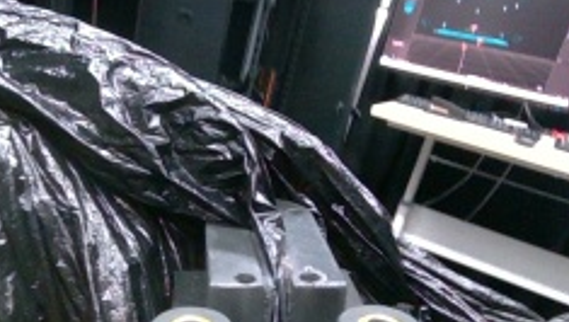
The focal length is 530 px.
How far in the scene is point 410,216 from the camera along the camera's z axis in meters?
1.99

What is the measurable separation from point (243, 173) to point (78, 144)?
3.5 cm

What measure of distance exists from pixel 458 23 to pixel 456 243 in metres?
0.75

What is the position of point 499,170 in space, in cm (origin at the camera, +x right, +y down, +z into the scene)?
(75.7, 4.0, 199.5)

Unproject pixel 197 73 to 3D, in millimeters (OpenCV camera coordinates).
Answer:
(-280, -275, 1674)

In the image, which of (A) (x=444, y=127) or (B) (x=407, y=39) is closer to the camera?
(A) (x=444, y=127)

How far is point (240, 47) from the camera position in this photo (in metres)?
2.15

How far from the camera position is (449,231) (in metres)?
1.96

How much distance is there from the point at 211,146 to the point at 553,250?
6.990 ft

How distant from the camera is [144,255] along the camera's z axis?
0.332 feet

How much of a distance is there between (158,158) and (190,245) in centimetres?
2.0

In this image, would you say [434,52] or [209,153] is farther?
[434,52]

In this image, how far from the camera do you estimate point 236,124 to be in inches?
4.48

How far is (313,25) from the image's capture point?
6.587ft

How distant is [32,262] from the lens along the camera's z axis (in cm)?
9.2

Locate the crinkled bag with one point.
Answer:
[3, 131]

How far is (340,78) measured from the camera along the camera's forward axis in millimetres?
1865

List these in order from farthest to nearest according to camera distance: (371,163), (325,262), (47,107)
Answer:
(371,163) > (47,107) > (325,262)
